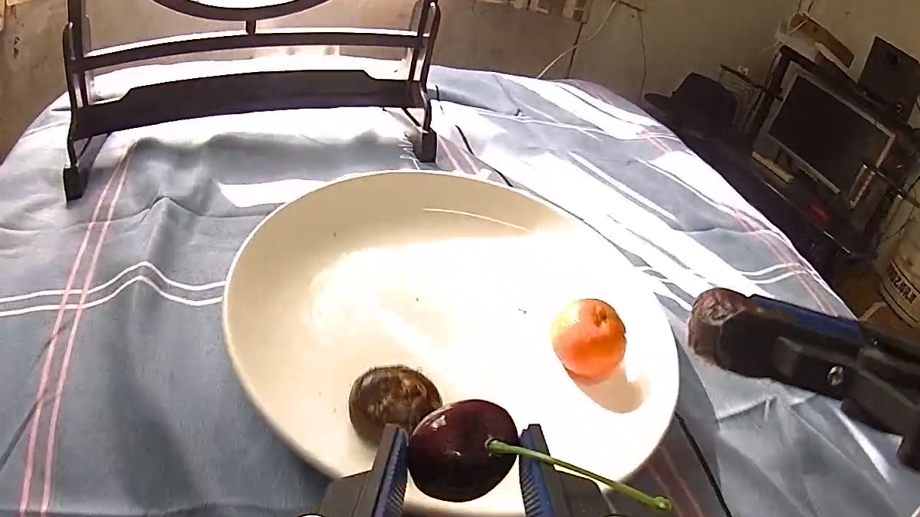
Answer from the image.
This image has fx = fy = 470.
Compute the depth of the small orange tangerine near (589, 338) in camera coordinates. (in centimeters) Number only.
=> 25
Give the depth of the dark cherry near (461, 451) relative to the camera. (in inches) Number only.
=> 4
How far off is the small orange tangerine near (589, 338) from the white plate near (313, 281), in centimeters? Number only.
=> 16
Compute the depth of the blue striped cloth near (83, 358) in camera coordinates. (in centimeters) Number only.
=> 20
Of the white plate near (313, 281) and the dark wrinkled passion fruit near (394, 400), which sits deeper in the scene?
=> white plate
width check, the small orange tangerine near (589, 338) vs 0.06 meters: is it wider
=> no
